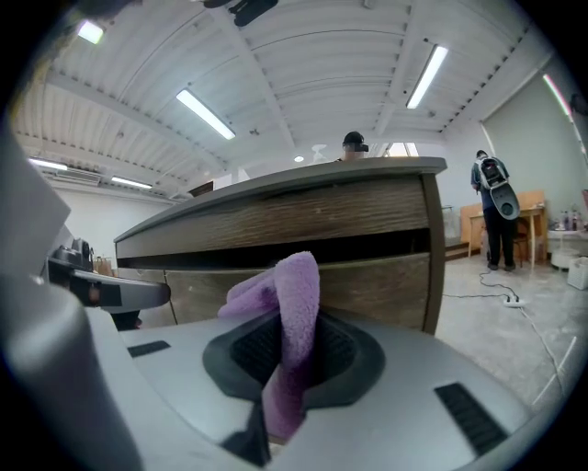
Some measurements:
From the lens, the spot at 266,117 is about 2.00 m away.
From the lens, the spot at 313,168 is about 0.12 m away.
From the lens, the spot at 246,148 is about 2.79 m away.
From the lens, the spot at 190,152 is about 2.22 m away.
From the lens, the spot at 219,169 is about 3.17 m away.
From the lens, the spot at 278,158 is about 2.93 m away.
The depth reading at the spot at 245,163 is 3.06 m.
